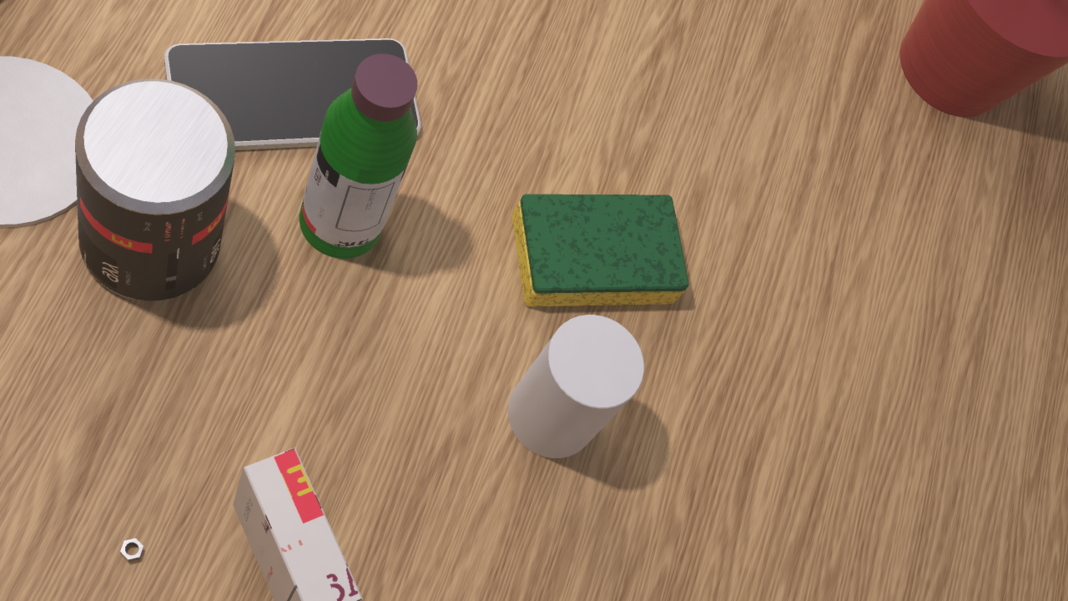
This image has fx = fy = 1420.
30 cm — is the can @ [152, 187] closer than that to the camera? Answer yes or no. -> no
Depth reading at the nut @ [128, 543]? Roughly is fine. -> 70 cm
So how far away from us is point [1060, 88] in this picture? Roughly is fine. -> 100 cm
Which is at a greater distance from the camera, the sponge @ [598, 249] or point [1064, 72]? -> point [1064, 72]
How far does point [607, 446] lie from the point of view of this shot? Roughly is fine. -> 79 cm
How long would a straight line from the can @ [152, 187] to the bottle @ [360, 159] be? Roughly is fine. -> 10 cm
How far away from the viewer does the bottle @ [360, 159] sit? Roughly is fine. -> 70 cm
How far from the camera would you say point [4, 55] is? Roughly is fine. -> 79 cm
